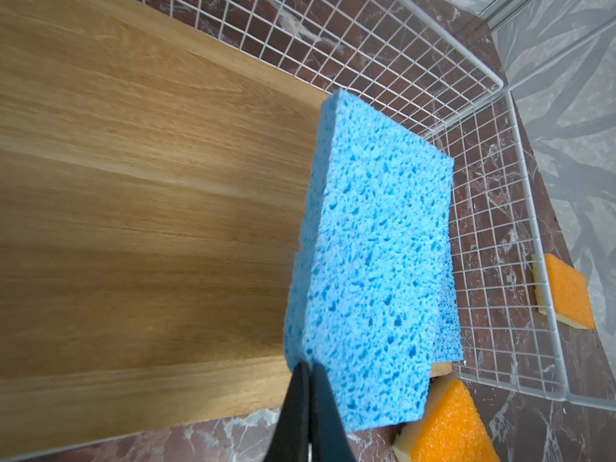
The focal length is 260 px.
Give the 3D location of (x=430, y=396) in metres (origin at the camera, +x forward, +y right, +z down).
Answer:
(0.195, 0.093, 0.117)

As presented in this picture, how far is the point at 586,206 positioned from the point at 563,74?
21.7cm

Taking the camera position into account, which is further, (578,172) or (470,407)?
(578,172)

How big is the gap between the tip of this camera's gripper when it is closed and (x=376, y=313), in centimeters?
3.5

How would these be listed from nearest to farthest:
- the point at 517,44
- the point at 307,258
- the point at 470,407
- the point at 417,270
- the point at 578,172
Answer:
the point at 307,258 → the point at 417,270 → the point at 470,407 → the point at 578,172 → the point at 517,44

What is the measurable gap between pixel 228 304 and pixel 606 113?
2.054ft

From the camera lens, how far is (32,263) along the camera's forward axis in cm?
9.8

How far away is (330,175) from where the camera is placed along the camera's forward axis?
0.095 m

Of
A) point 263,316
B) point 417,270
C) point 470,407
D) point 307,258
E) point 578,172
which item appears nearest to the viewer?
point 307,258

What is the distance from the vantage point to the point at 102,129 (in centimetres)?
11.8

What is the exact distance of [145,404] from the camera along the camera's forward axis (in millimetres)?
107

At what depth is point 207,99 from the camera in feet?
0.480

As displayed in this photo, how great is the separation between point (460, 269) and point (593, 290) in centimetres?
42.1

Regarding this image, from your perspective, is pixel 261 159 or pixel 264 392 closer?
pixel 264 392

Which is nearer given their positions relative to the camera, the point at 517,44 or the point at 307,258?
the point at 307,258

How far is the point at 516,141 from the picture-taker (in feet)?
0.606

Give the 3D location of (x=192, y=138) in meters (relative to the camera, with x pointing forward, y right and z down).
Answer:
(0.137, -0.061, -0.046)

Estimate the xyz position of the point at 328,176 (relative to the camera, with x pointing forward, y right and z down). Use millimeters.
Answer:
(95, 7, -19)

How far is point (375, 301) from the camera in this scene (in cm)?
10.4

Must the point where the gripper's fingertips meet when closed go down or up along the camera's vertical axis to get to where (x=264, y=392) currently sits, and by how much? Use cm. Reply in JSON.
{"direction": "down", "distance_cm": 2.5}

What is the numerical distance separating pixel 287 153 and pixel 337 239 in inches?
3.45

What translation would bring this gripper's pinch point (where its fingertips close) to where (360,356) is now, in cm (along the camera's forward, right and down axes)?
(0.6, 2.0, -0.5)

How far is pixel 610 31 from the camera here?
1.275 feet

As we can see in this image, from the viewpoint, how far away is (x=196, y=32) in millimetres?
152

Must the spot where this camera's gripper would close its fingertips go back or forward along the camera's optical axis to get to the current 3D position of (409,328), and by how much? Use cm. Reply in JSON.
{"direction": "forward", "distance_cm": 1.9}

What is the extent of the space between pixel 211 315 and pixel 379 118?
112 mm

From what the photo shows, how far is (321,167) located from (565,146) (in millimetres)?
588
